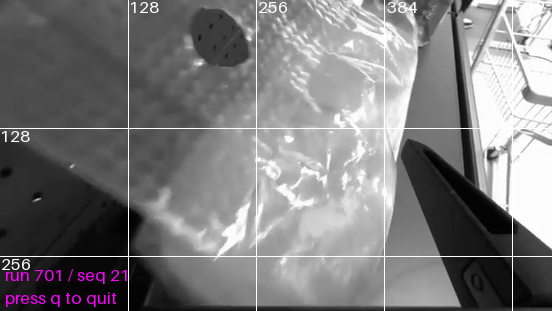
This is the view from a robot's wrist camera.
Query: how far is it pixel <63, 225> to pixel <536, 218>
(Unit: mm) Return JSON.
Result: {"result_mm": 1601}
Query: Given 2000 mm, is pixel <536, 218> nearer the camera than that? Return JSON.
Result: {"result": true}
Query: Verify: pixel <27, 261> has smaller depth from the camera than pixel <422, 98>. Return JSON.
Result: {"result": true}
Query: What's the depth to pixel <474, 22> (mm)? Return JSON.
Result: {"result_mm": 2203}
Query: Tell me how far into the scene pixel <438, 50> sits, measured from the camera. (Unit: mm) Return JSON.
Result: {"result_mm": 393}
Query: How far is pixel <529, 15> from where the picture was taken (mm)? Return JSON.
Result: {"result_mm": 1935}
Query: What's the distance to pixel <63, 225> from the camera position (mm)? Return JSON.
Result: {"result_mm": 195}
